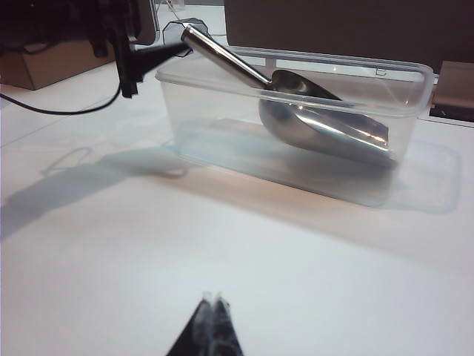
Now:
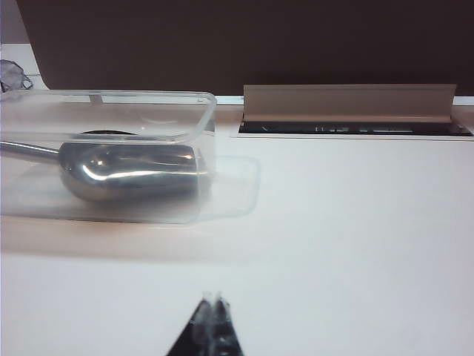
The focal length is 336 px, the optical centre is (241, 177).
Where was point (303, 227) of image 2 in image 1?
out of view
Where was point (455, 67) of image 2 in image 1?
out of view
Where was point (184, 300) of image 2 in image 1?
[378, 290]
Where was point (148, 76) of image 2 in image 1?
[331, 41]
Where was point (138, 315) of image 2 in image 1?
[330, 290]
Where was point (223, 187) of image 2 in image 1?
[414, 175]
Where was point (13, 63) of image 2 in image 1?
[201, 21]
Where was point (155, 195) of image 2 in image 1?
[345, 170]
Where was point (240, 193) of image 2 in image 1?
[437, 186]
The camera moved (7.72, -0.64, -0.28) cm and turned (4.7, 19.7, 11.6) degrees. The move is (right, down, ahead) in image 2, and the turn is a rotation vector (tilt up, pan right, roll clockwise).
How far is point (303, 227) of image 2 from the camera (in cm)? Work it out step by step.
Match in image 1: out of view, so can't triangulate
Estimated depth ≈ 34.8 cm
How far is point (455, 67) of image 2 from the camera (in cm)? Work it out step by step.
Match in image 1: out of view, so can't triangulate
Estimated depth ≈ 57.3 cm
